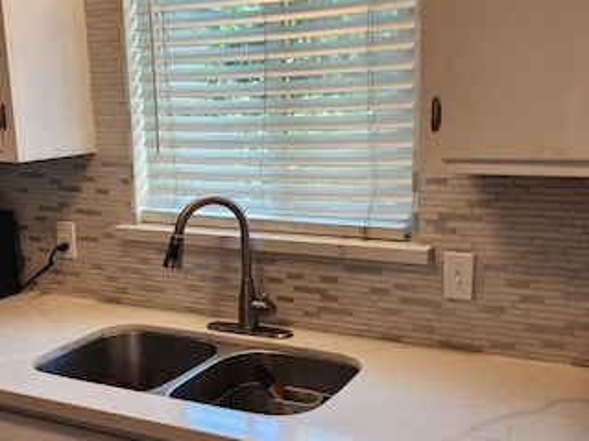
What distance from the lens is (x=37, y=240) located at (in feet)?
8.20

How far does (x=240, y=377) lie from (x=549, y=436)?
800 millimetres

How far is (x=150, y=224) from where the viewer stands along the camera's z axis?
2.33m

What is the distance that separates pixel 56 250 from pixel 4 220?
0.19 metres

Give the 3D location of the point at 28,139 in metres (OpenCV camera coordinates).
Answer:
(-0.72, -0.22, 2.14)

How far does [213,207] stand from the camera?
7.39ft

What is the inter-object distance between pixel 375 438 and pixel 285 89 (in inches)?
39.2

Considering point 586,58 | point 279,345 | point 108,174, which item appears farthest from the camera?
point 108,174

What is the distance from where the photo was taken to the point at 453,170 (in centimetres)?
161

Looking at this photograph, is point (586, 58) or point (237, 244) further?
point (237, 244)

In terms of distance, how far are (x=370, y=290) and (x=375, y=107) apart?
0.45m

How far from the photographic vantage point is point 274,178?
7.08 feet

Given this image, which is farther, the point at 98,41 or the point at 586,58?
the point at 98,41

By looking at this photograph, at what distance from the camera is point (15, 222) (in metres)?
2.53

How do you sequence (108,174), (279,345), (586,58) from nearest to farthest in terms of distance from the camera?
(586,58) < (279,345) < (108,174)

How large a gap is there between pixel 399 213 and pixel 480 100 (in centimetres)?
52

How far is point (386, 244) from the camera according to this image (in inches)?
77.5

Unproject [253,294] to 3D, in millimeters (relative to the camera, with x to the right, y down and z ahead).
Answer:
(-107, 194, 2072)

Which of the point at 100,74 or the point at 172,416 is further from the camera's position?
the point at 100,74

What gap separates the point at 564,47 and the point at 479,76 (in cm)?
16

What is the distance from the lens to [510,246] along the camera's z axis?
1839 millimetres

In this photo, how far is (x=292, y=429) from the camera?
4.91ft

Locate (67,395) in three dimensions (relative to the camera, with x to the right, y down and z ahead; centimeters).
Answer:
(-49, 37, 167)
